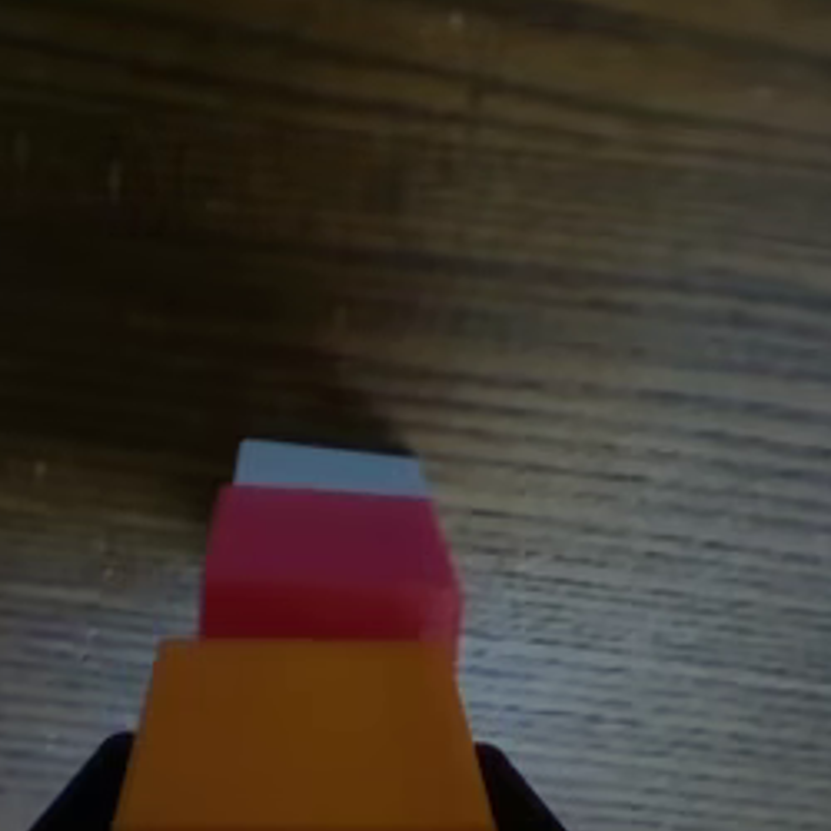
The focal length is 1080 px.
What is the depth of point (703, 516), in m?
0.158
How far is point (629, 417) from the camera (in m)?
0.154
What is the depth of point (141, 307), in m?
0.150
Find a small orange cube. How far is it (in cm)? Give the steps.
Position in the image: (300, 822)
Endpoints: (114, 822), (490, 822)
Span in pixels = 490 - 114 = 376 px
True span ≈ 2.6 cm
Depth = focal length × true span / span in pixels = 1080 × 2.6 / 376 = 7.5 cm
